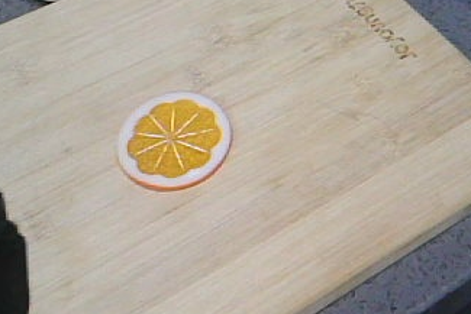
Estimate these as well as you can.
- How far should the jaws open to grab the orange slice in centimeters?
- 5.6 centimetres
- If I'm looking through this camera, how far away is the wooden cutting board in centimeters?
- 35.6 centimetres
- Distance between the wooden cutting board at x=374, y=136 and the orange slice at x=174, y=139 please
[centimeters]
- 10.0 centimetres
